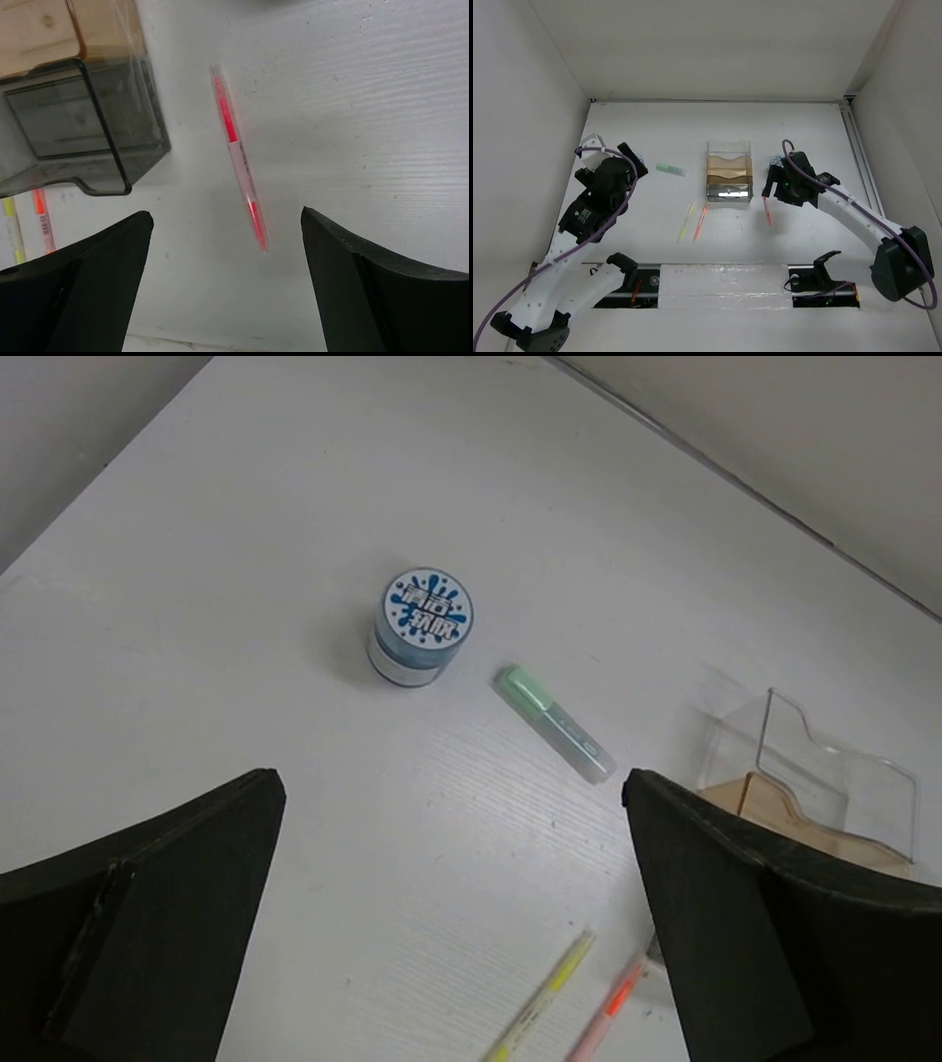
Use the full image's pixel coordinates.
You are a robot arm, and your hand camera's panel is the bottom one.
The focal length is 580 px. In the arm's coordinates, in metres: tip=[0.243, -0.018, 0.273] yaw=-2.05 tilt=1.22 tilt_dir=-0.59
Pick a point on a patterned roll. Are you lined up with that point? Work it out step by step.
Patterned roll: pixel (421, 625)
Where the gripper would land if it went straight down: (353, 858)
Offset right in the image ≈ 0.029 m
Offset up in the image ≈ 0.144 m
Image right, in the arm's axes = (cos(yaw), sin(yaw)) = (cos(-2.05), sin(-2.05)) = (-0.461, -0.887)
Image up, in the arm's axes = (-sin(yaw), cos(yaw)) = (0.887, -0.461)
Move = offset right · image right + offset up · image up = 0.029 · (-0.461, -0.887) + 0.144 · (0.887, -0.461) = (0.114, -0.092) m
Goal = tip + move = (0.243, -0.018) + (0.114, -0.092) = (0.357, -0.110) m
Length of the move = √(0.114² + (-0.092)²) = 0.146 m
Lined up (within 0.02 m)? 0.146 ≥ 0.02, so no
